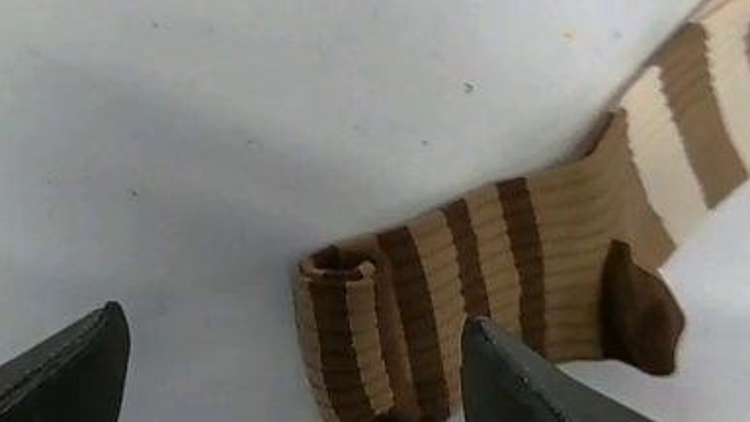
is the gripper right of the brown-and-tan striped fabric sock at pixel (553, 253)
no
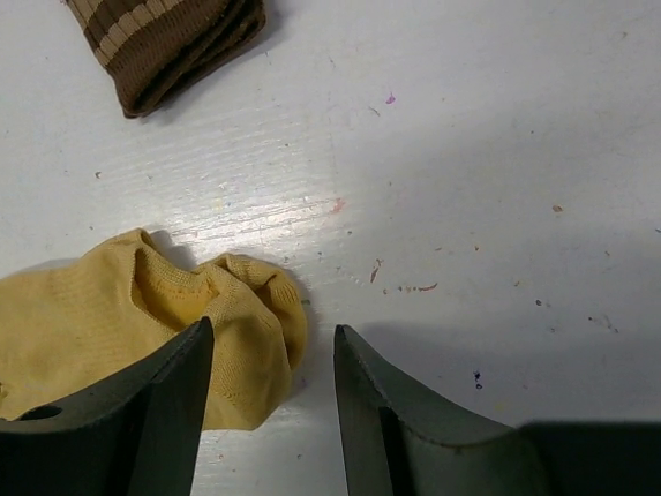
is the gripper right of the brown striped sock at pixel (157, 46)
yes
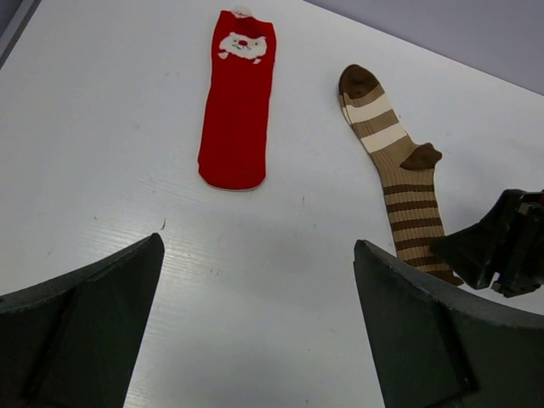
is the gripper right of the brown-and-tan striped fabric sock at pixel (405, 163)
no
